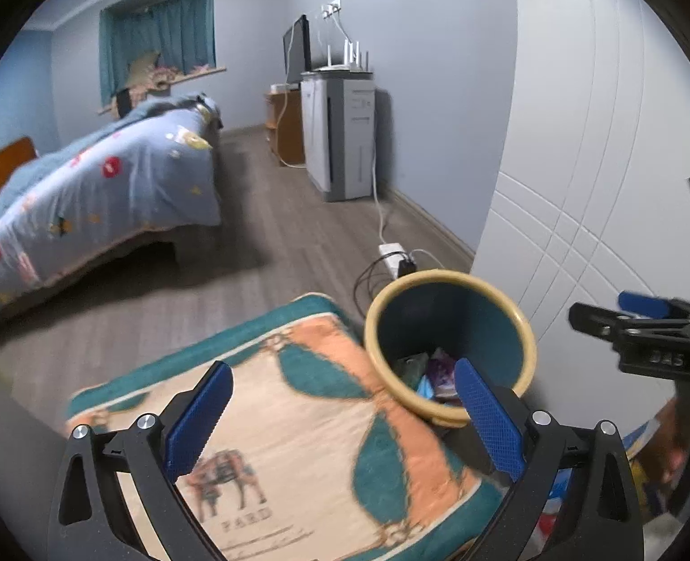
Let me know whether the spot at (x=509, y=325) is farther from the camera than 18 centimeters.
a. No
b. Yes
b.
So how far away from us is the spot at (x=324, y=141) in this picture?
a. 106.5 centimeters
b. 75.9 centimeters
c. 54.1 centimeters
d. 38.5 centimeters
a.
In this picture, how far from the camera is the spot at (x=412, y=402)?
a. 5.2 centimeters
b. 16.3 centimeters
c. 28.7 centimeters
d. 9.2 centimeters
c.
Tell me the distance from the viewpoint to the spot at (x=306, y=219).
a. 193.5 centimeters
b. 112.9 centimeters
b.
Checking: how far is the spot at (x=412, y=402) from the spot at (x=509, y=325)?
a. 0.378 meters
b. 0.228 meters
b.
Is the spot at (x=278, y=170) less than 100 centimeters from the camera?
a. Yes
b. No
b.
